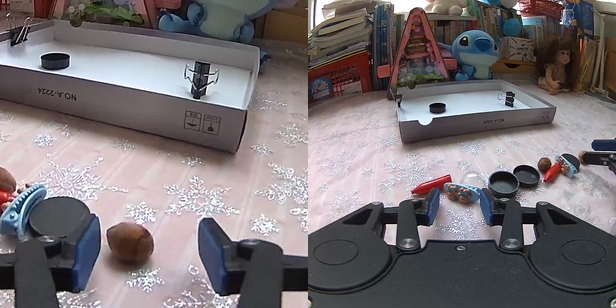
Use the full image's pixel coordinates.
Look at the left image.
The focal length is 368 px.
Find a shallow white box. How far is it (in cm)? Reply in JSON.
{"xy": [105, 102], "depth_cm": 28.6}
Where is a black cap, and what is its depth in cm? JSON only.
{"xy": [55, 61], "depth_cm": 40.0}
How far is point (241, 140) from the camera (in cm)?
29.1
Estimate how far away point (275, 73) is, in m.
0.463
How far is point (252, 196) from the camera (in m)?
0.228
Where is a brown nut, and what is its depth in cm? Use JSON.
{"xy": [130, 241], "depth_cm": 17.0}
